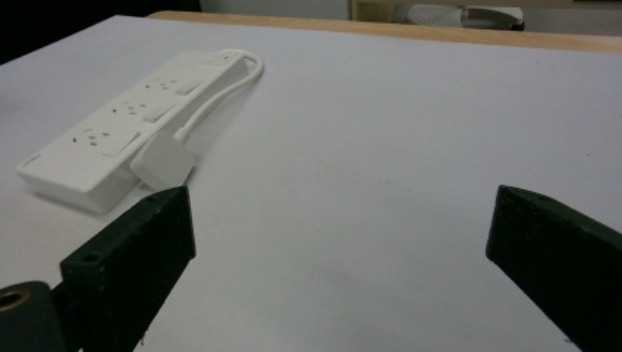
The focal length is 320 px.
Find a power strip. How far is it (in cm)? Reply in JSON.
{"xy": [77, 172], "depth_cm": 23.0}
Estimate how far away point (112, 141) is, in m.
0.252
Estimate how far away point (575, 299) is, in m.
0.069
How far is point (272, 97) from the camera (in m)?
0.321
